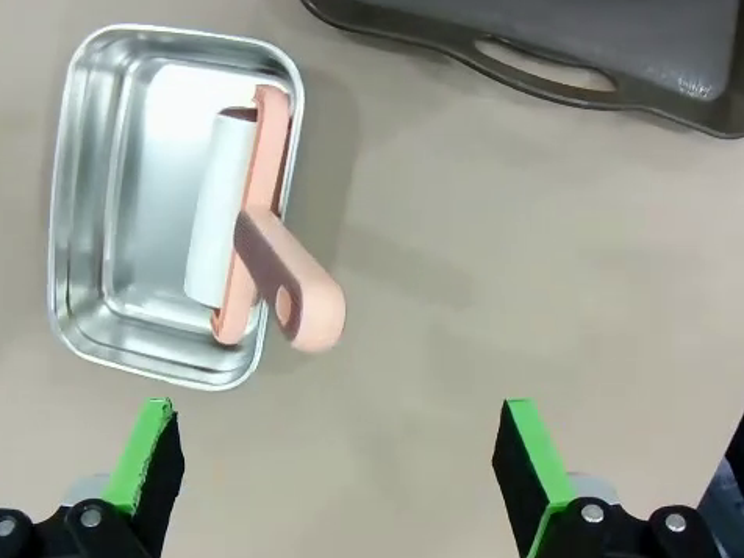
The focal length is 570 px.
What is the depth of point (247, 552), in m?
0.399
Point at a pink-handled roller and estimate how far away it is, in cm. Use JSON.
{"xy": [268, 263], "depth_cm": 21.2}
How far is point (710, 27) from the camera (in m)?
0.281
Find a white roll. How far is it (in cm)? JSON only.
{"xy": [233, 135], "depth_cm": 27.2}
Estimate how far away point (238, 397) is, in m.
0.362
